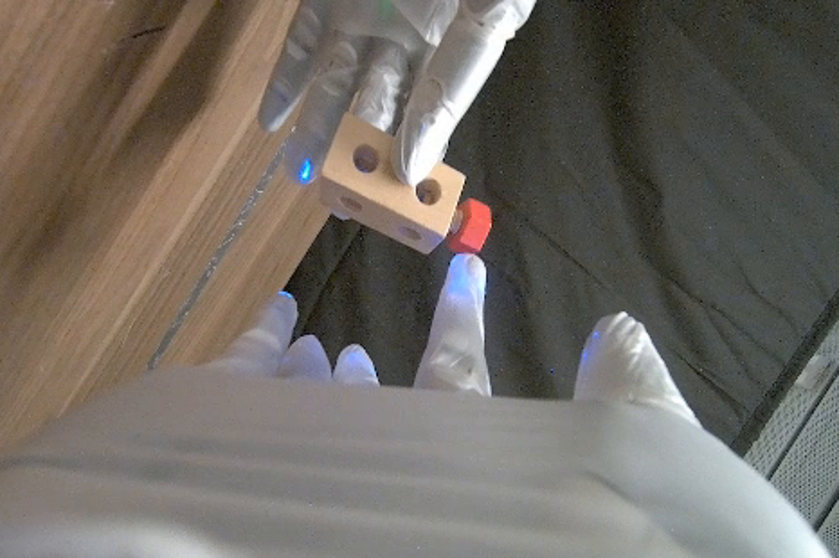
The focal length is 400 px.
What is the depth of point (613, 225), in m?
0.701
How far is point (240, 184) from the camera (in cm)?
36.9
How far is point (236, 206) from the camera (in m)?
0.386
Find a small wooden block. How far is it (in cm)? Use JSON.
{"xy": [360, 189], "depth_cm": 18.2}
